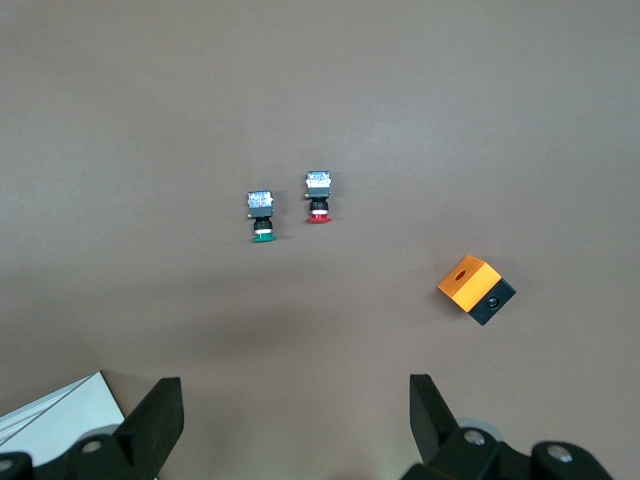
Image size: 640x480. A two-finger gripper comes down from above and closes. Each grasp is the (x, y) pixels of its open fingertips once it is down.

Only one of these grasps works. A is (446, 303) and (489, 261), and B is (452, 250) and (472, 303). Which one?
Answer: A

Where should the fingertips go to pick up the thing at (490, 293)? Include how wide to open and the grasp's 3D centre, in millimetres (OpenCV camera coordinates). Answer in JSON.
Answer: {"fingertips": [[456, 311], [496, 266]], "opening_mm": 90, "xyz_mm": [233, 72, 584]}

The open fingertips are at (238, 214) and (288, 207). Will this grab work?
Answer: Yes

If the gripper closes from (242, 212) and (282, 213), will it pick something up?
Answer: Yes

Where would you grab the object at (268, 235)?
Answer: [[246, 216], [279, 215]]

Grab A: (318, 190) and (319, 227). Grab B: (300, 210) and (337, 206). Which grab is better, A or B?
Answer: B

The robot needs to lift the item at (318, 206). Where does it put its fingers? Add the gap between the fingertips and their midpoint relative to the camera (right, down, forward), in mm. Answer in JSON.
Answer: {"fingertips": [[302, 198], [336, 196]], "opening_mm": 54, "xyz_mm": [-5, -69, 613]}

